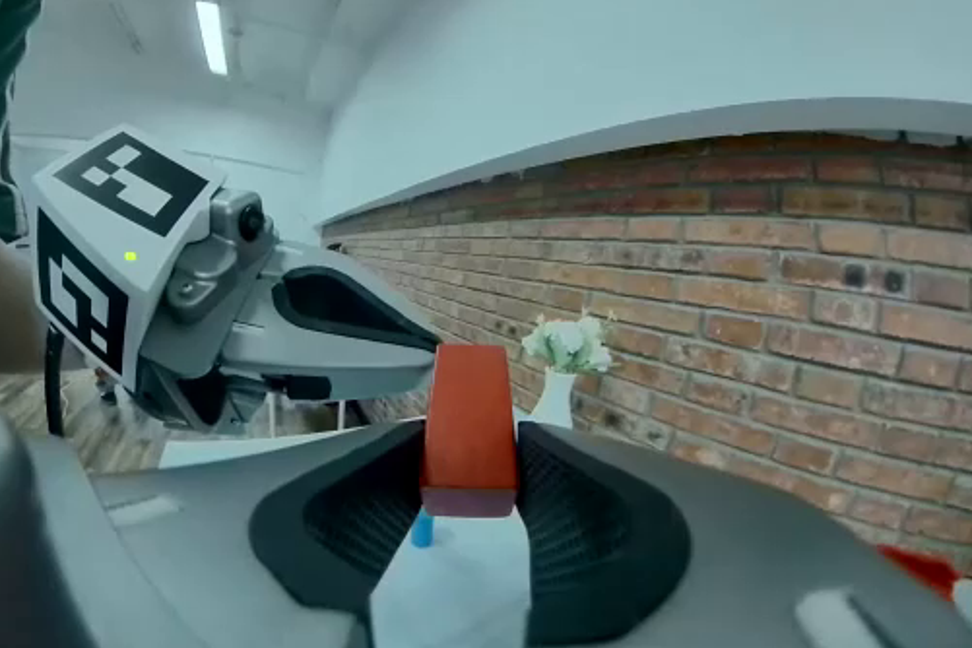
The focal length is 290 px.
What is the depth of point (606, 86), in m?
0.48
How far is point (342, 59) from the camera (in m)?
2.41
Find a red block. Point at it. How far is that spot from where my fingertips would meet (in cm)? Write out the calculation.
Where the fingertips would meet: at (457, 425), depth: about 10.7 cm
Red block: at (466, 404), depth: about 10.2 cm
Forward = object depth - fingertip depth = 10.2 - 10.7 = -0.5 cm
Right of the fingertips: about 0.4 cm
Down from the fingertips: about -1.1 cm
Total distance = sqrt(forward^2 + right^2 + down^2) = sqrt((-0.5)^2 + 0.4^2 + (-1.1)^2) = 1.3 cm
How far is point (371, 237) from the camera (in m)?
1.90
